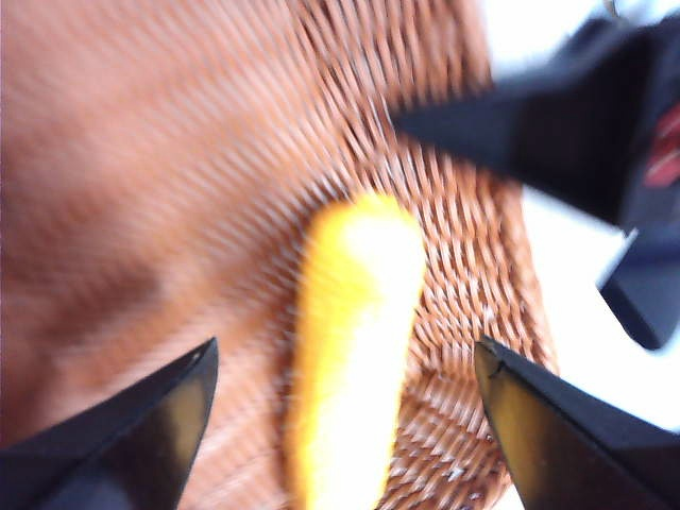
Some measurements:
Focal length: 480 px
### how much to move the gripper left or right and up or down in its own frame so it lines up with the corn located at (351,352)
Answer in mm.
Go 1 mm right and 28 mm down.

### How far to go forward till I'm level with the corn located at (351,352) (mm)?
Close to 46 mm.

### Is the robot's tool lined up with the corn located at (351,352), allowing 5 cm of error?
Yes

